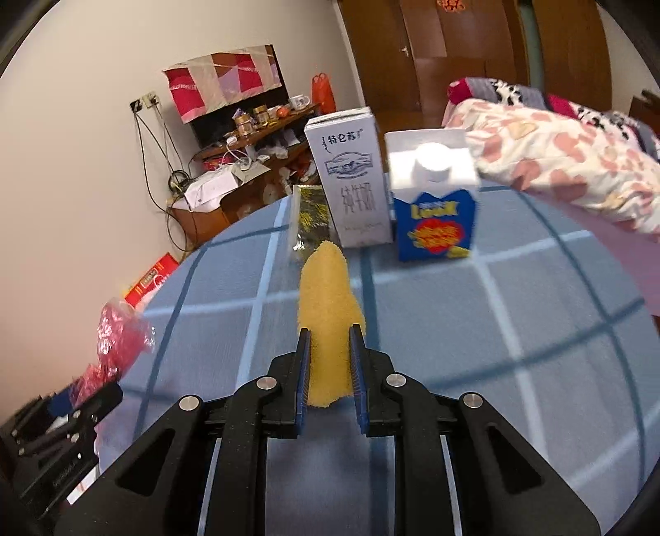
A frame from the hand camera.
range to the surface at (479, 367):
14.2 centimeters
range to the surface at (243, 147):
111.9 centimeters
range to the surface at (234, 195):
106.8 centimeters
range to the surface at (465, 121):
82.0 centimeters
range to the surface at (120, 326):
12.1 centimeters
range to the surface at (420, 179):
17.4 centimeters
